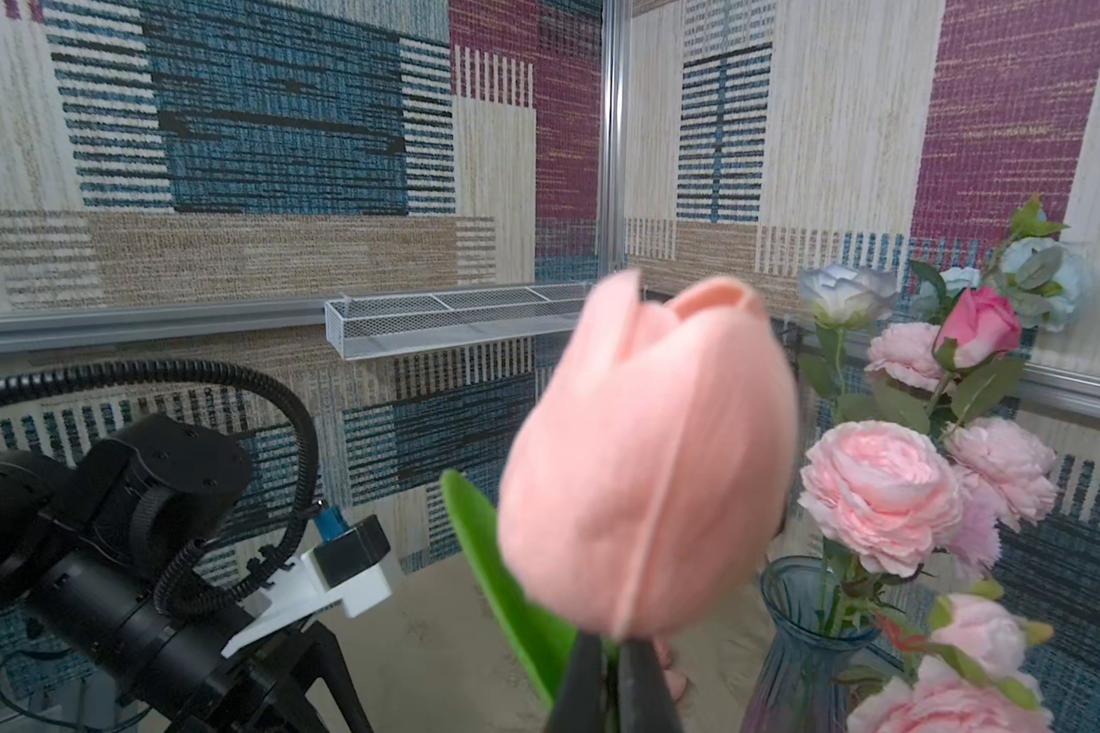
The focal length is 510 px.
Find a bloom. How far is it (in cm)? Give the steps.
Location: (880, 497)
Edge pixels: (833, 538), (930, 442)
Size in the image = √((930 - 833)² + (538 - 442)²) = 136 px
Real size ≈ 7.1 cm
Distance from the camera = focal length · real size / size in the image = 510 · 7.1 / 136 = 26.6 cm
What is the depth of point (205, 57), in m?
0.548
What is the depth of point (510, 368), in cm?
89.0
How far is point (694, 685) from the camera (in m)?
0.621
